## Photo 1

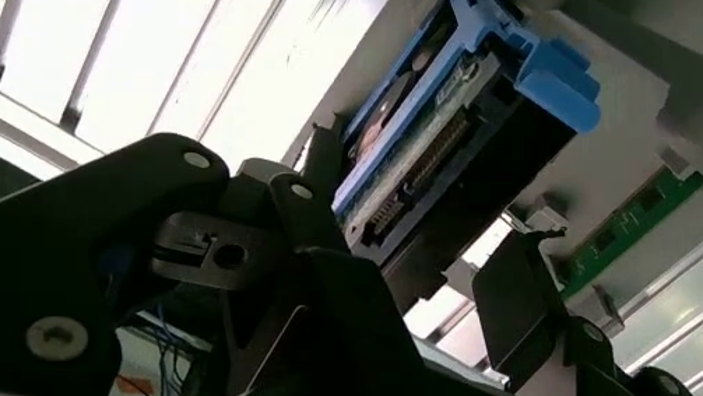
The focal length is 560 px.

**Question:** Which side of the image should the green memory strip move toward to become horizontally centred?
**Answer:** left

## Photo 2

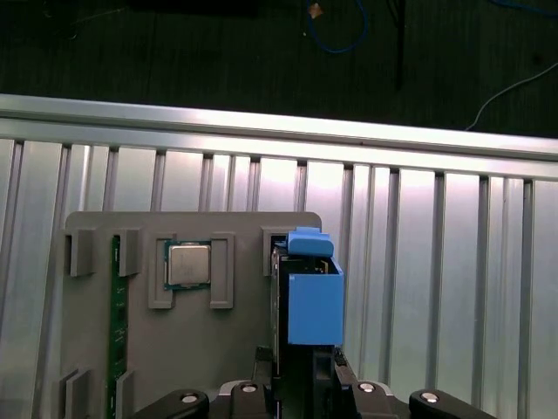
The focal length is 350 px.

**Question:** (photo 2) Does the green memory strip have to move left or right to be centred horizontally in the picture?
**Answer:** right

